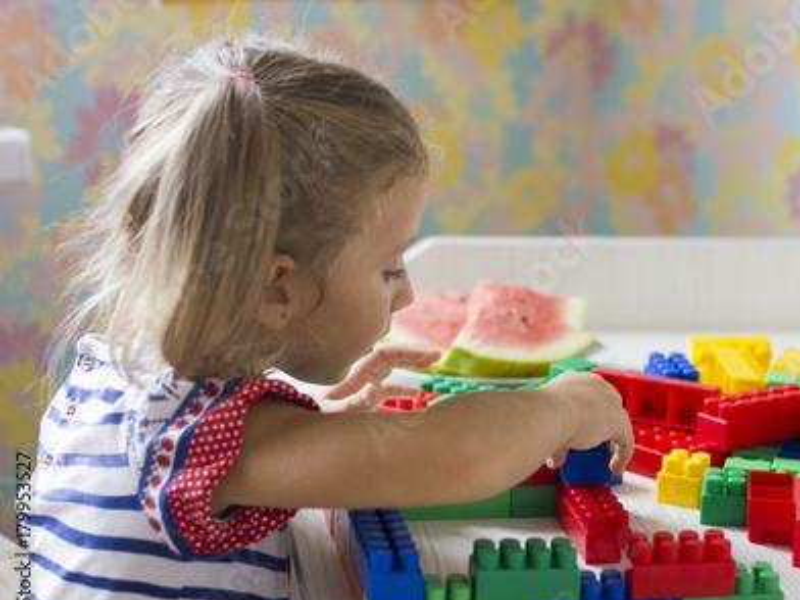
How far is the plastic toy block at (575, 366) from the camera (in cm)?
174.5
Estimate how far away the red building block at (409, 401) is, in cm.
163.7
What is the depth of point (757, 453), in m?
1.60
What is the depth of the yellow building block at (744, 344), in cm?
181.7
